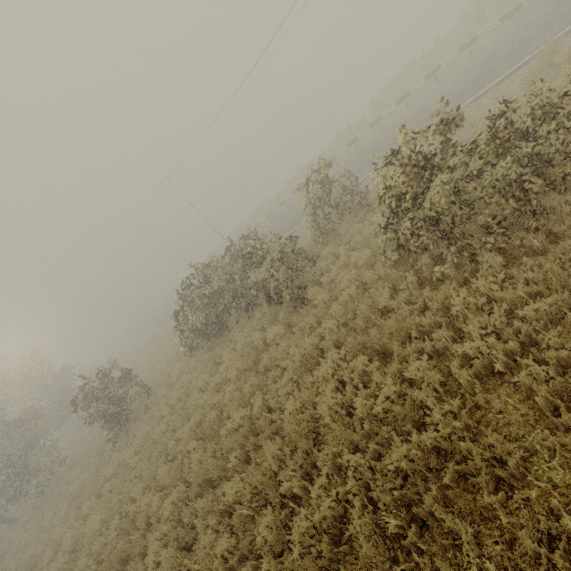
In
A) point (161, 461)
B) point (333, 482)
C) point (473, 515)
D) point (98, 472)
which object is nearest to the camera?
point (473, 515)

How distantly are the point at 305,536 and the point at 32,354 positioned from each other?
32.7 metres

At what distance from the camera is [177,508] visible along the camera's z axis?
294 inches

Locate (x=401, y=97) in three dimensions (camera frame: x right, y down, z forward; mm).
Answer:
(7615, -12283, 18672)

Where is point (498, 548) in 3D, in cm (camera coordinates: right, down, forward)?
(225, 278, 302)

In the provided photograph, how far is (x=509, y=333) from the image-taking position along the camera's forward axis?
170 inches

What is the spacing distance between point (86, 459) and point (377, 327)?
19.9 meters

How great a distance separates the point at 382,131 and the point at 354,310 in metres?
17.3

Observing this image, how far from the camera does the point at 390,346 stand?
581cm

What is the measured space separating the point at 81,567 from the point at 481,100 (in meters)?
21.0

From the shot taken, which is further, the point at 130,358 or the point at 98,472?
the point at 130,358

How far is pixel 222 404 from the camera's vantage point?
31.1 ft

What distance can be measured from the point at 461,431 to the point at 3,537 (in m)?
27.8

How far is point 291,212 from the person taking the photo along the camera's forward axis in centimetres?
2325

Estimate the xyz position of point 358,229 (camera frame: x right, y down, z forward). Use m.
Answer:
(2.80, -2.15, 11.01)

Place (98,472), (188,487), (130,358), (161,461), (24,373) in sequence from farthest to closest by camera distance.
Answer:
1. (130,358)
2. (24,373)
3. (98,472)
4. (161,461)
5. (188,487)

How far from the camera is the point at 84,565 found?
8984 millimetres

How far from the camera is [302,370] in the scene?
762 cm

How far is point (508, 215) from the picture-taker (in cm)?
564

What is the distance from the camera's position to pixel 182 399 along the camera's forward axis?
41.9ft

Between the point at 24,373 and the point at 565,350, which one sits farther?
the point at 24,373

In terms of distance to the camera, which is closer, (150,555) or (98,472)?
(150,555)
